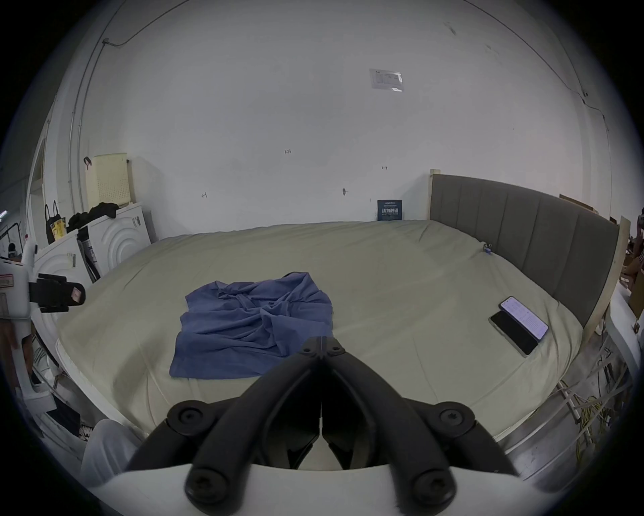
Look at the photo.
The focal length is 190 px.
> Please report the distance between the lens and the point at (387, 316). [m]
0.393 meters
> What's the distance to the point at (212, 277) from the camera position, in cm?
58.3 centimeters
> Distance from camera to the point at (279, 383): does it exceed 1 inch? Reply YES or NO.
YES
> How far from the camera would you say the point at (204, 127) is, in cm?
94.6 centimeters
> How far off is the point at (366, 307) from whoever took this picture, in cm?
42.6 centimeters
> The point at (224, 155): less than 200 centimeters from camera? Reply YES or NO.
YES
